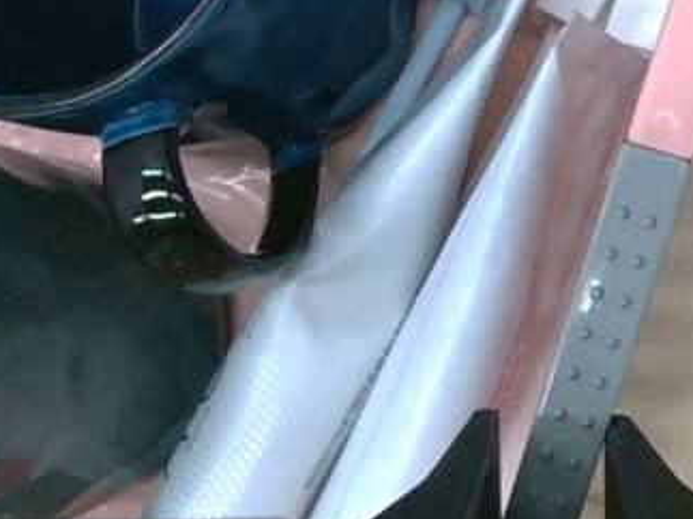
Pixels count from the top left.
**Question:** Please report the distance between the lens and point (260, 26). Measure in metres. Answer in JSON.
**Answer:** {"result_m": 0.170}

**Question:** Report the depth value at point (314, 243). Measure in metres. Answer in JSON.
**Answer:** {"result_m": 0.200}

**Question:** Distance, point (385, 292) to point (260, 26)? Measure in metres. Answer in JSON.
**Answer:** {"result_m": 0.060}

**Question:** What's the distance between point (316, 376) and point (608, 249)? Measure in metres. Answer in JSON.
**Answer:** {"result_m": 0.076}

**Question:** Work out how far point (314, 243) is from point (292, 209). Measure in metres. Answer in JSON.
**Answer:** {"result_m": 0.012}

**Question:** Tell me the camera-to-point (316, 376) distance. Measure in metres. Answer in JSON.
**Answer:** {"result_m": 0.196}

